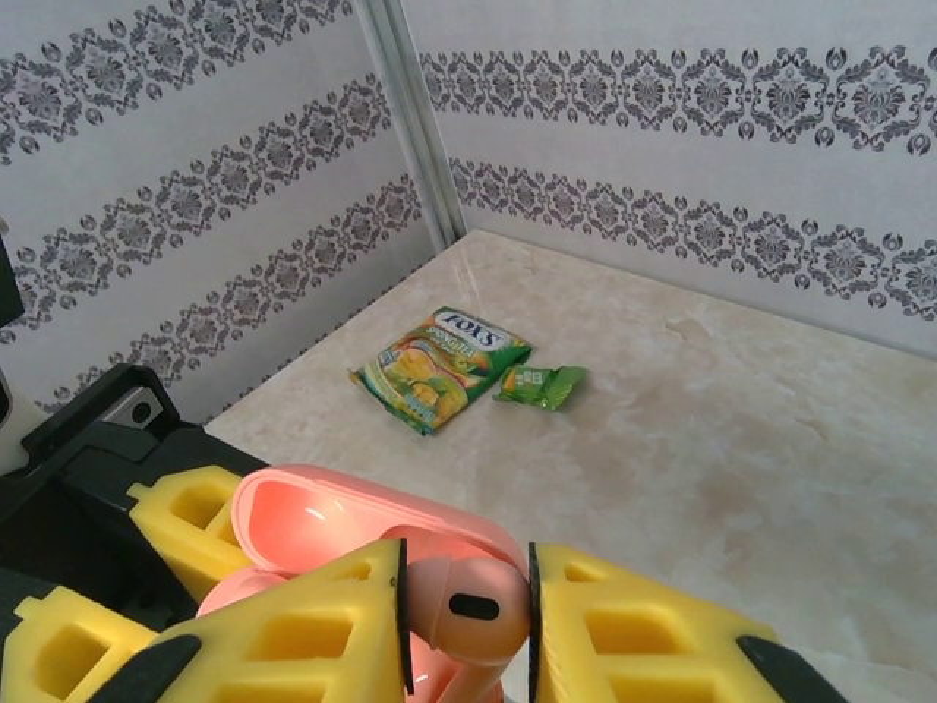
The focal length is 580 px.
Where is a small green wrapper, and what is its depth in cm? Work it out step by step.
Position in the image: (545, 388)
Opposite edges: (501, 387), (573, 389)
Apparent size = sqrt((573 - 501)^2 + (389 - 387)^2) = 72 px
Actual size: about 6.9 cm
Depth = focal length * actual size / apparent size = 580 * 6.9 / 72 = 55.6 cm
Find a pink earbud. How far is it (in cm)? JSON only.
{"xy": [466, 604], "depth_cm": 8.2}
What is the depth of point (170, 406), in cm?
17.1
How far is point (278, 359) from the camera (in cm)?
74.9
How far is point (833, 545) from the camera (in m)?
0.379
